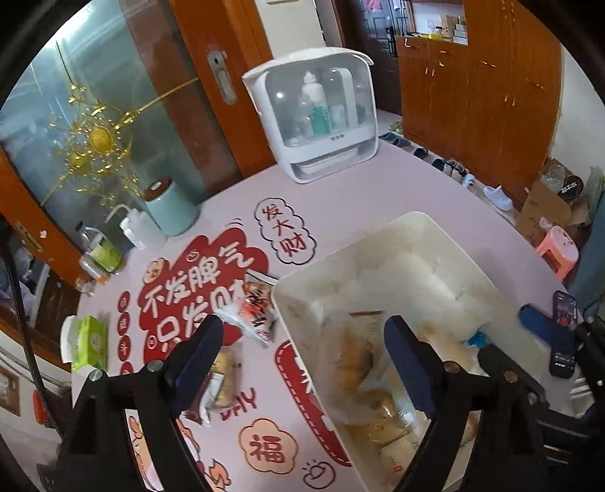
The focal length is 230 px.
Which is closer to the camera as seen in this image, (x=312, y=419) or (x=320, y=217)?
(x=312, y=419)

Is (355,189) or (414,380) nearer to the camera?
(414,380)

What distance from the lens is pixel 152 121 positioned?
0.43m

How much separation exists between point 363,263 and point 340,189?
23.6 centimetres

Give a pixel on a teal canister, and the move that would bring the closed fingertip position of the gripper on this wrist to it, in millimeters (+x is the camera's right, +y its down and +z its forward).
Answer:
(172, 210), offset (-312, -146, 368)

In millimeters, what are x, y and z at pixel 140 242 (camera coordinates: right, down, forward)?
(-444, -40, 536)

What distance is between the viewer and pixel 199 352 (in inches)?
3.36

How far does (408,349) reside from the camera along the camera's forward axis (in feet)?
0.27

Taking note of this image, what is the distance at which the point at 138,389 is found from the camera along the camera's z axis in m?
0.06

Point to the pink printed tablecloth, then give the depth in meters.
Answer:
(359, 197), 0.476 meters

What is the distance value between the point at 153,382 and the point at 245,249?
0.41 metres

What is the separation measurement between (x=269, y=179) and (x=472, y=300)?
0.54m

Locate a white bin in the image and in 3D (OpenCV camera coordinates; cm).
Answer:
(416, 235), at (18.0, -3.3, 33.1)

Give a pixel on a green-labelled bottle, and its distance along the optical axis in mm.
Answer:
(102, 254), 467 mm

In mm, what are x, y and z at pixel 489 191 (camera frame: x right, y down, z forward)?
(1390, -480, 1247)

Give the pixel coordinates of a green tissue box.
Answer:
[89,343]

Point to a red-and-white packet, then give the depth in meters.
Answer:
(257, 307), 0.313 meters

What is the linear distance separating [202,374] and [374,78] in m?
3.31

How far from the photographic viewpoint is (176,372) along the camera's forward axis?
0.227ft

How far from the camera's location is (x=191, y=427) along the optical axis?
10.36 inches

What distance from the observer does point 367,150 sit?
20.87 inches

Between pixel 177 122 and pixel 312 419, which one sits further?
pixel 177 122

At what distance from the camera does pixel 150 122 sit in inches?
16.94
